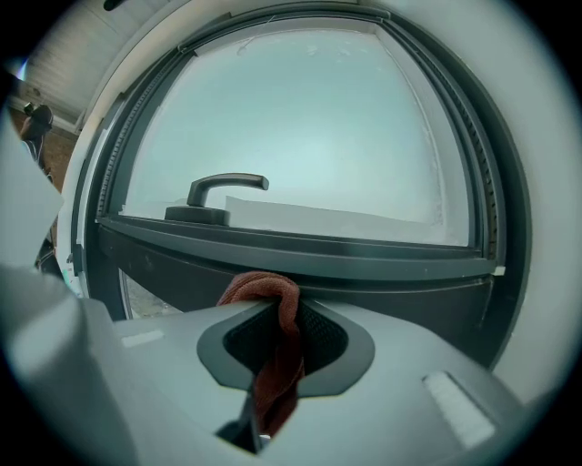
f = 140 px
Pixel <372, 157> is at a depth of 171 millimetres.
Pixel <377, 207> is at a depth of 167 millimetres.
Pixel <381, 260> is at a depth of 95 millimetres.
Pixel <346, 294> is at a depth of 99 millimetres.
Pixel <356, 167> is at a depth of 174 millimetres.
